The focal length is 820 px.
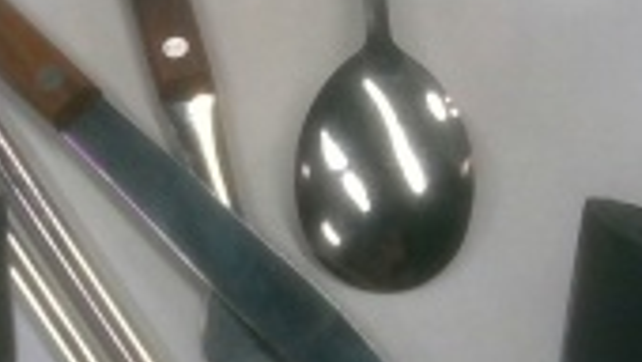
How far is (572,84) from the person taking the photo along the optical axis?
19.9 cm

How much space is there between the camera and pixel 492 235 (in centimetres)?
18.0

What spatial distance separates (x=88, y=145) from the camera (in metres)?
0.178

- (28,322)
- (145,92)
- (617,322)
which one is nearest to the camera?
(617,322)

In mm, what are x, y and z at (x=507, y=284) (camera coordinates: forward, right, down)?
(175, 38, 21)

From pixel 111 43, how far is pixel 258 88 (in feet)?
0.127

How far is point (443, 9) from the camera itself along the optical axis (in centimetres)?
20.7

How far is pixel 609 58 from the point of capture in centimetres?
20.3

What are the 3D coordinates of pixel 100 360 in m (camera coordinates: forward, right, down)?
(0.161, -0.045, 0.036)

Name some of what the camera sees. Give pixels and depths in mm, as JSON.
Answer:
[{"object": "fork", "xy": [160, 1], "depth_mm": 192}, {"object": "knife", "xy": [171, 205], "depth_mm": 173}]

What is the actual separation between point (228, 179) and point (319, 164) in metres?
0.020

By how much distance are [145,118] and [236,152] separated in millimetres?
23

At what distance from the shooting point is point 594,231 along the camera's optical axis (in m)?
0.096

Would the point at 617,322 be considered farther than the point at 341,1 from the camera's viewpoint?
No

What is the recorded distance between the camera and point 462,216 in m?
0.174

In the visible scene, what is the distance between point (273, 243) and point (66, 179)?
0.161 feet

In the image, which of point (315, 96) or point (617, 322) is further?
point (315, 96)

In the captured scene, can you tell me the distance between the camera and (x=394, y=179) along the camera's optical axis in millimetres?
173
